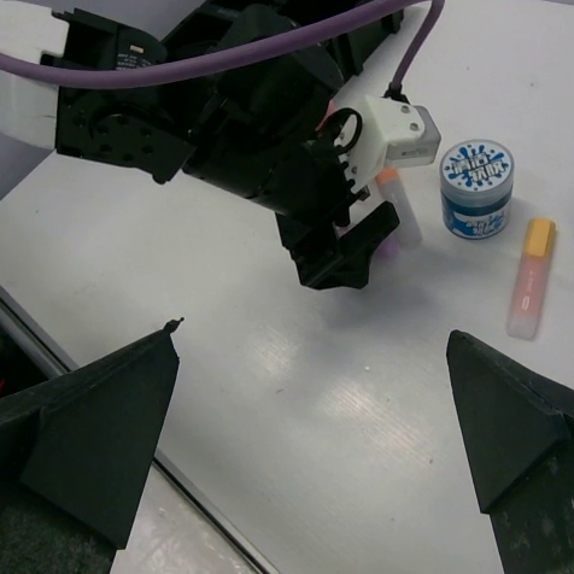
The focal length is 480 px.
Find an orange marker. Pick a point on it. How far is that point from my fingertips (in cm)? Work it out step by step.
Where the fingertips would meet: pixel (310, 342), depth ≈ 14.9 cm
Orange marker: pixel (542, 230), depth ≈ 42.5 cm
Ahead = object depth - fingertip depth = 42.5 - 14.9 = 27.6 cm
Right of the fingertips ≈ 19.8 cm
Down from the fingertips ≈ -6.4 cm
Distance = sqrt(ahead^2 + right^2 + down^2) = sqrt(27.6^2 + 19.8^2 + (-6.4)^2) = 34.6 cm
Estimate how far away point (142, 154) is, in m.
0.275
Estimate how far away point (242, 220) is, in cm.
54.5
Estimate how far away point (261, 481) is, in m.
0.397
